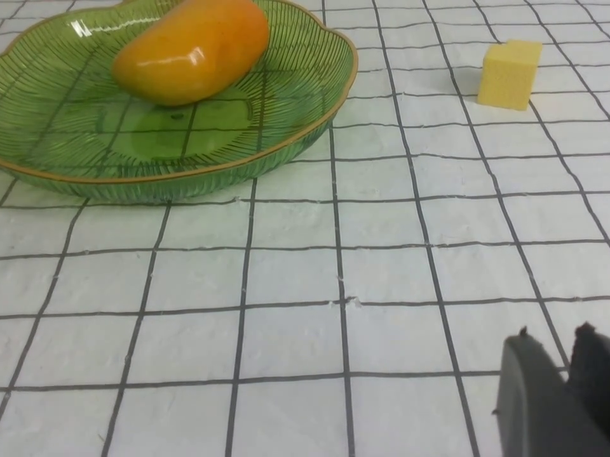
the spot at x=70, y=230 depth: 0.33 m
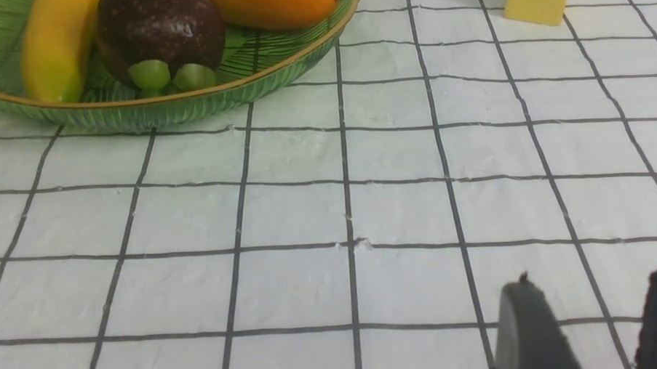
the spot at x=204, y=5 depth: 0.33 m
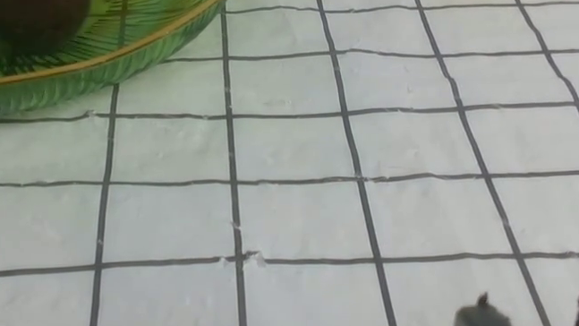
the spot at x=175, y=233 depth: 0.28 m
